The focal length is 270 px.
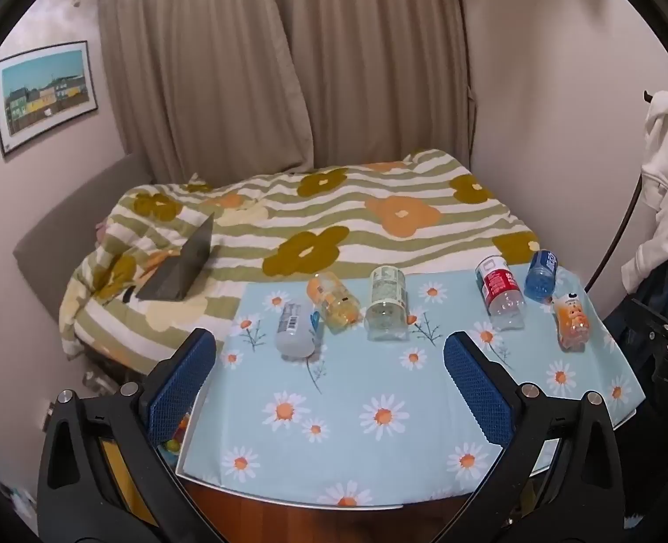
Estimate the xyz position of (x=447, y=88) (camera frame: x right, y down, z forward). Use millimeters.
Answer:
(659, -1040, 1190)

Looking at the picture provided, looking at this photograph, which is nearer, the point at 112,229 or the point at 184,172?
the point at 112,229

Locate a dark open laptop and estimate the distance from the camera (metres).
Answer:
(183, 266), 0.751 metres

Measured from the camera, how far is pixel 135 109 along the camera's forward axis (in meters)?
1.144

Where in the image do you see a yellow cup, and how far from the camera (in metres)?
(335, 301), 0.405 metres

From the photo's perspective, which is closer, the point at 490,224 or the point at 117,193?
the point at 490,224

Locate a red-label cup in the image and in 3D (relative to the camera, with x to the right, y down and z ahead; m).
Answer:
(500,295), at (0.265, 0.042, 0.372)

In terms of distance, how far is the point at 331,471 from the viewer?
26.2 cm

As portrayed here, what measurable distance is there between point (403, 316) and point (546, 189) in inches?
36.25

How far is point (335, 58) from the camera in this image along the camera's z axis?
44.70 inches

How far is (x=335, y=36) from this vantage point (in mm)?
1040

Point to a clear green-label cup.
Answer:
(386, 311)

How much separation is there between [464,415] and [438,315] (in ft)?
0.593

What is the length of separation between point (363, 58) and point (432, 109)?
526 millimetres

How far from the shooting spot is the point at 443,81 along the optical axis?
117.1 centimetres

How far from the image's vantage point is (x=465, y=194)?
105.5cm

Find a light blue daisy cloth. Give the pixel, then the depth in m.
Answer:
(377, 424), 0.306 m

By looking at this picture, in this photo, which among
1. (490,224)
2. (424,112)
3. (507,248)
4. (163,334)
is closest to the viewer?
(507,248)

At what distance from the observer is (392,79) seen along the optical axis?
123.4 cm

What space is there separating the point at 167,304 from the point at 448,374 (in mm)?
835

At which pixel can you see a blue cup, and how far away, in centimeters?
(541, 278), 38.1 centimeters

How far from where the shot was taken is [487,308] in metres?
0.418

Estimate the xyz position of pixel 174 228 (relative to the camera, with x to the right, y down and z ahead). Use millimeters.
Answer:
(-725, -187, 1067)
